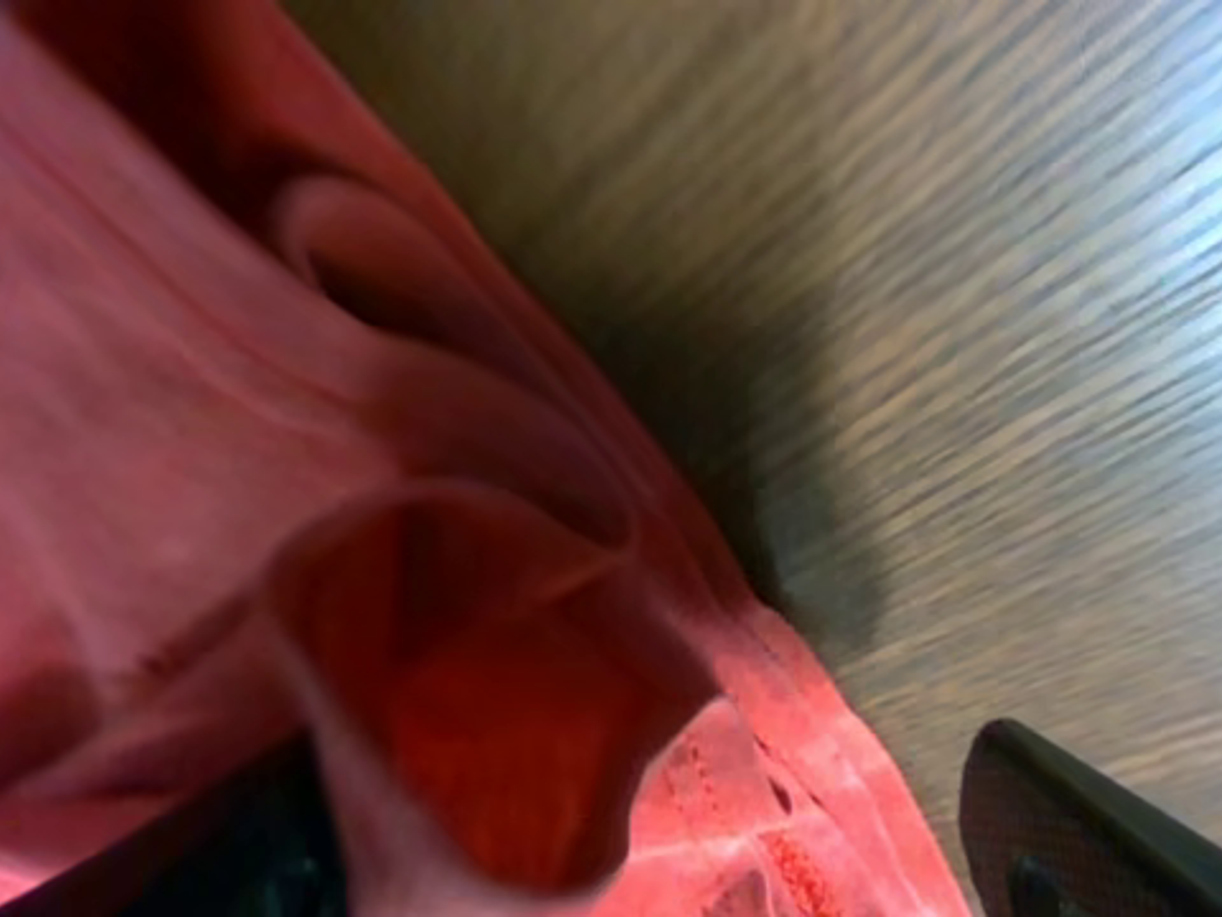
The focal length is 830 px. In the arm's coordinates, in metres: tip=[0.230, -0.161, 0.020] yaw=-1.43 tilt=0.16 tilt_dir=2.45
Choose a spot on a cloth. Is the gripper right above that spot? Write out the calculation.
Cloth: at (273, 497)
Spot straight below the gripper: (678, 661)
Offset right in the image ≈ -0.045 m
Offset up in the image ≈ 0.028 m
Image right, in the arm's axes = (cos(yaw), sin(yaw)) = (cos(-1.43), sin(-1.43)) = (0.140, -0.990)
Image up, in the arm's axes = (-sin(yaw), cos(yaw)) = (0.990, 0.140)
Move = offset right × image right + offset up × image up = -0.045 × (0.140, -0.990) + 0.028 × (0.990, 0.140) = (0.021, 0.048) m
New position = tip + move = (0.230, -0.161) + (0.021, 0.048) = (0.251, -0.113) m
Distance to move = √(0.021² + 0.048²) = 0.052 m
Lined up (within 0.02 m)? 0.052 ≥ 0.02, so no
